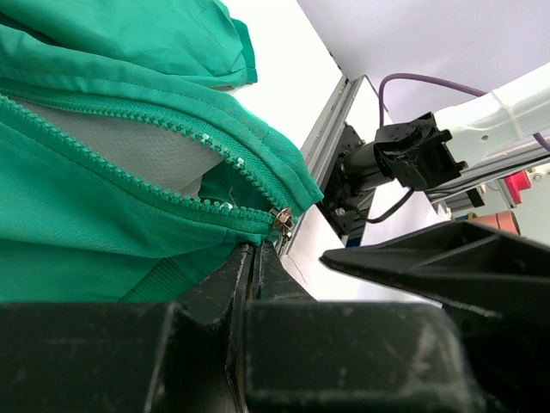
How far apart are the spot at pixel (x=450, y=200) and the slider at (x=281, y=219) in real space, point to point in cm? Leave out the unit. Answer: 103.5
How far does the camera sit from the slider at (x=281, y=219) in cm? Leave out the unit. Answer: 14.2
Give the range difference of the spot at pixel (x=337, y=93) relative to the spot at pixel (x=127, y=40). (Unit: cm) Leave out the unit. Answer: 35.1
